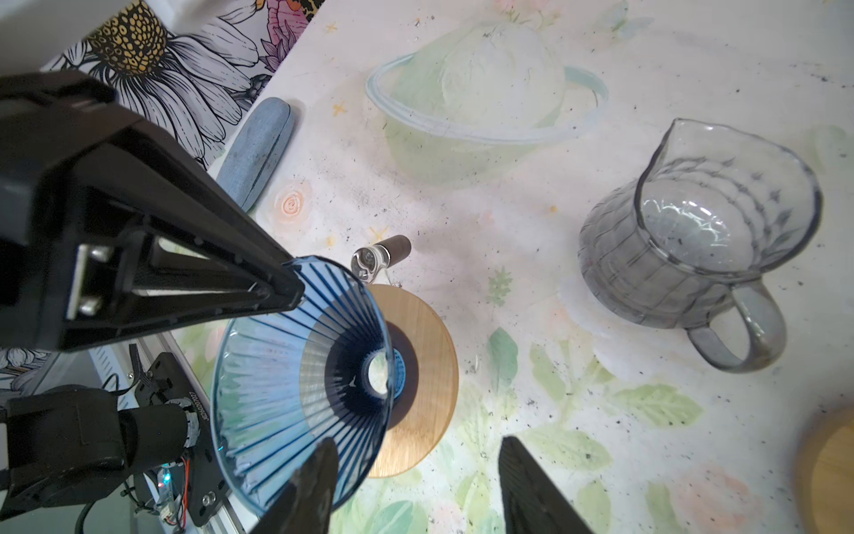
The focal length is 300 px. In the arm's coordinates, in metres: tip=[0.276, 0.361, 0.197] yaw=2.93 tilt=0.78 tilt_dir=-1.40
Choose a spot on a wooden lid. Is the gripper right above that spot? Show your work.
Wooden lid: pixel (422, 412)
Going straight down, the gripper lands at: (488, 393)
Error right in the picture: about -0.019 m
Error up in the picture: about 0.002 m
Picture right, in the arm's axes = (cos(yaw), sin(yaw)) = (cos(2.93), sin(2.93)) = (-0.978, 0.210)
Picture up, in the arm's axes = (-sin(yaw), cos(yaw)) = (-0.210, -0.978)
Move = error right * picture right + error up * picture up = -0.019 * (-0.978, 0.210) + 0.002 * (-0.210, -0.978) = (0.018, -0.006) m
Goal = tip + move = (0.276, 0.361) + (0.018, -0.006) = (0.294, 0.355) m
Length of the move = sqrt(0.018^2 + (-0.006)^2) = 0.019 m
Lined up (within 0.02 m)? 0.019 < 0.02, so yes
